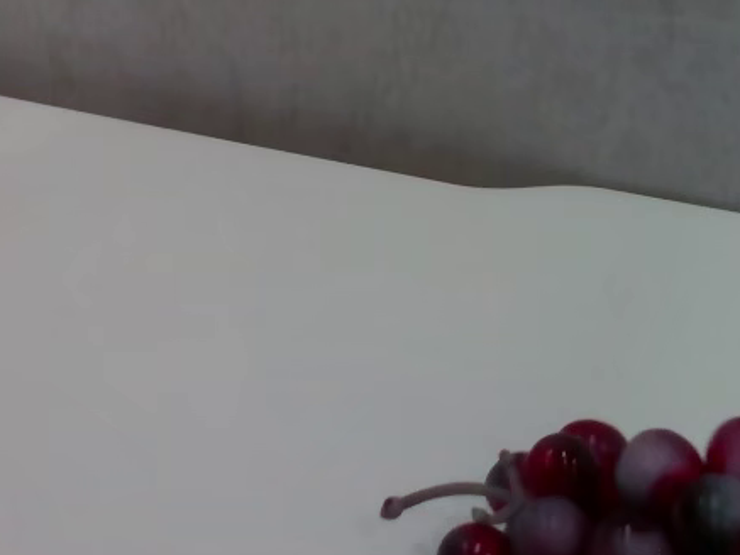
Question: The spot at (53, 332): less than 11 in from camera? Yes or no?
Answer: no

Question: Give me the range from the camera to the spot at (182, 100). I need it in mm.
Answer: 550 mm

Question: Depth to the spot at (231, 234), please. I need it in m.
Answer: 0.43 m

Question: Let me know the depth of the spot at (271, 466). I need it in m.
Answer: 0.31 m

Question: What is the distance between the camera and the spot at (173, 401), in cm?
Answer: 34 cm

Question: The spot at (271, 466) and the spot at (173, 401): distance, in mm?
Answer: 46 mm

